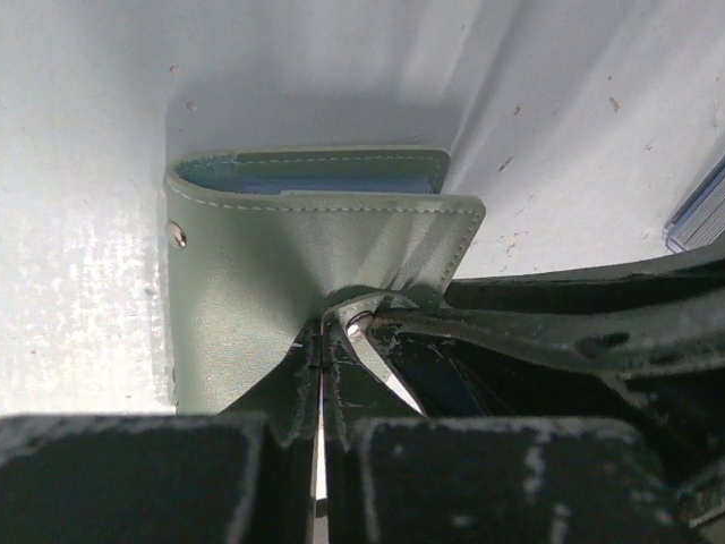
Prompt: dist the small metal stud near column 175, row 235 to the spot at pixel column 683, row 389?
Response: Roughly 11cm.

Prompt: Depth of the small metal stud near column 175, row 235 from the viewer?
Response: Roughly 12cm.

Prompt: Estimate the distance from the camera to the spot at pixel column 638, row 377.
Response: Roughly 9cm.

Prompt: Work out how far the spot at pixel column 223, row 390 is from the camera's viewpoint.
Response: Roughly 15cm.

Prompt: If I'm looking through this camera, how far away is the spot at pixel column 683, row 389?
Response: Roughly 8cm.

